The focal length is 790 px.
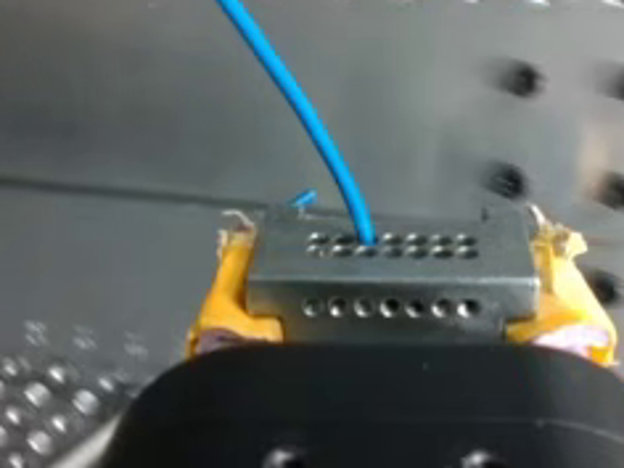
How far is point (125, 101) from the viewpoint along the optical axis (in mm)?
267

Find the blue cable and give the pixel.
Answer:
(255, 33)

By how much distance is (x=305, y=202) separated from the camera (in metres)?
0.25

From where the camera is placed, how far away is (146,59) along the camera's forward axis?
10.27 inches

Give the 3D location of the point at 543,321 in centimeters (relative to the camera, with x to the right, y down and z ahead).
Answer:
(3.4, 1.3, 11.5)

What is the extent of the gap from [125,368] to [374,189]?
4.59 inches

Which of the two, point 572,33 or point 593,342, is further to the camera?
point 572,33

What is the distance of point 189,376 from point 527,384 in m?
0.04

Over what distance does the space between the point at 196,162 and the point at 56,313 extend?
3.23 inches

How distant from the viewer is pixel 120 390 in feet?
0.98

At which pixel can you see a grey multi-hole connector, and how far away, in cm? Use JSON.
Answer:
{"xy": [392, 271], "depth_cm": 11.6}

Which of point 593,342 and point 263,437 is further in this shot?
point 593,342

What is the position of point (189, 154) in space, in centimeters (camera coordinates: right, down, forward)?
(-4.0, -2.6, 26.5)

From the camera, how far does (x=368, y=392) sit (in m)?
0.08

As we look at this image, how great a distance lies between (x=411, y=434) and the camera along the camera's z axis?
0.252 ft

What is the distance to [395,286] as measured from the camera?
0.12 m

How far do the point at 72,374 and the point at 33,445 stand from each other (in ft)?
0.12

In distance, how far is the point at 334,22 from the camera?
0.24m

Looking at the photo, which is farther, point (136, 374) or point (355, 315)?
point (136, 374)
